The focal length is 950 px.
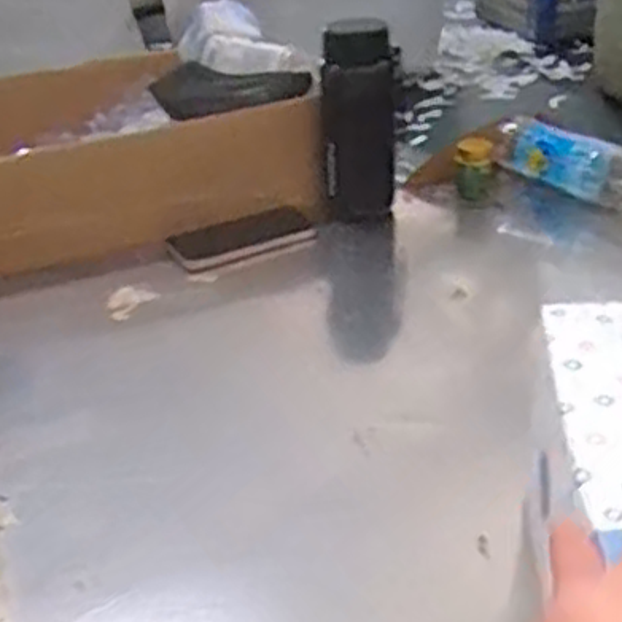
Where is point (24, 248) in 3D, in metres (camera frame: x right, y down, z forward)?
(-0.327, -0.071, 1.069)

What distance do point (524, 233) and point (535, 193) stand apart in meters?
0.047

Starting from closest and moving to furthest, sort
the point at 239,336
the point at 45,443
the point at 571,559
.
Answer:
the point at 571,559 < the point at 45,443 < the point at 239,336

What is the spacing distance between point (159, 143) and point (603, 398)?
0.716 meters

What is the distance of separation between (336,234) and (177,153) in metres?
0.219

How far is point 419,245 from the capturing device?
44.31 inches

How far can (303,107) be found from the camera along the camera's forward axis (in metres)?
1.149

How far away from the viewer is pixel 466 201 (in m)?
1.116

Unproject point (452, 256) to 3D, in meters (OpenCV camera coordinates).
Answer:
(0.168, -0.064, 1.135)

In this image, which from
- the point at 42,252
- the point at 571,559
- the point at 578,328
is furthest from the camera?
the point at 42,252

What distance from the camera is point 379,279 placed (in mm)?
1076

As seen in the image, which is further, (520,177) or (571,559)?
(520,177)

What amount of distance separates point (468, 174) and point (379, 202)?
0.373 feet

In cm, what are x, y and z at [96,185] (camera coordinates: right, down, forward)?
(-24.7, -14.4, 108.0)

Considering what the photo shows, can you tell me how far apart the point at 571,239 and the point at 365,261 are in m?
0.229

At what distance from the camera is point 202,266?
101.9 cm

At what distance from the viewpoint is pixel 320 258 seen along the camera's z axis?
1.079 meters

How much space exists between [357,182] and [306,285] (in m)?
0.129

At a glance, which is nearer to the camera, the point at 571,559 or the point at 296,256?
the point at 571,559

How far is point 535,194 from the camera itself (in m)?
1.090

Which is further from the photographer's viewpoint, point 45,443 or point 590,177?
point 590,177

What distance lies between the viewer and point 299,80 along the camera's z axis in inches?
44.56

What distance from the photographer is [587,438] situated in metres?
0.505
